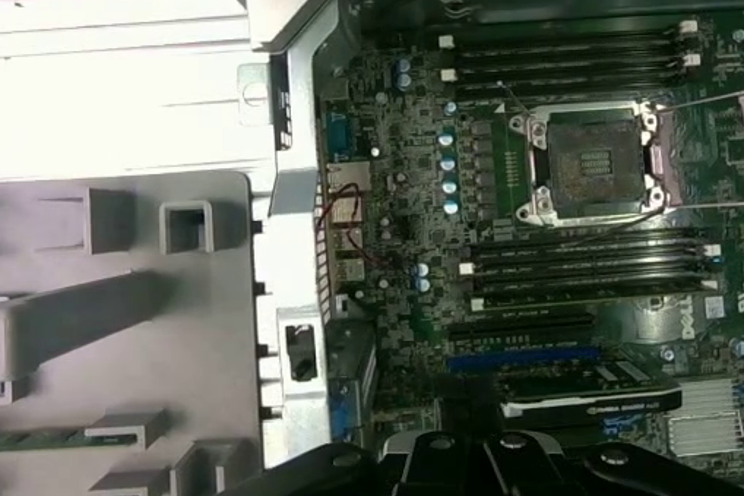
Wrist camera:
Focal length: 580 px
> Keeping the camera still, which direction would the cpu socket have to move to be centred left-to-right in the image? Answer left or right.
left
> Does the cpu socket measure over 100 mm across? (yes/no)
no
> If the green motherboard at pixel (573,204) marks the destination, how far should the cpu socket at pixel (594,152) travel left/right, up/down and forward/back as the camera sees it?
left: 13 mm, then down: 32 mm, then back: 2 mm
